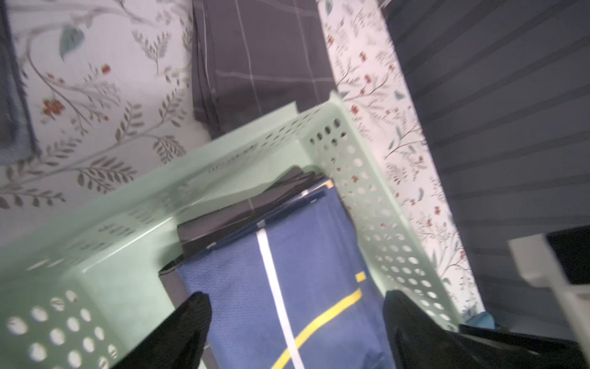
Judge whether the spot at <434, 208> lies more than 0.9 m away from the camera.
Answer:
no
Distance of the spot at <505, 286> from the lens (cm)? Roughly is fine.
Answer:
Around 41 cm.
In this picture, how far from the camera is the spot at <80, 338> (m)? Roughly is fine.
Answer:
Depth: 0.15 m.
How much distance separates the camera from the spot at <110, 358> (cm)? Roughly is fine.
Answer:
I'd say 15 cm.
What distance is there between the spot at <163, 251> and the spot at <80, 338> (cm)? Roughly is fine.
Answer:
The distance is about 7 cm.
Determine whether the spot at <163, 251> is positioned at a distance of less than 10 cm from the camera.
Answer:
no
